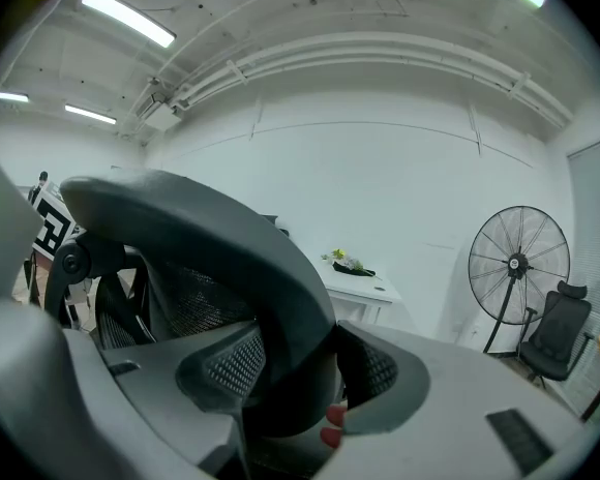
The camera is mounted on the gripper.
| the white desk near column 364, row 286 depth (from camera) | 37.8 in |
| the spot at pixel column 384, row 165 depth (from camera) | 51.7 in |
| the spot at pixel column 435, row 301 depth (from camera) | 45.5 in |
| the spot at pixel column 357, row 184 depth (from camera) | 55.2 in |
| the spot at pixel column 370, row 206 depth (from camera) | 53.5 in |
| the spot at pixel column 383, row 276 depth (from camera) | 49.9 in |
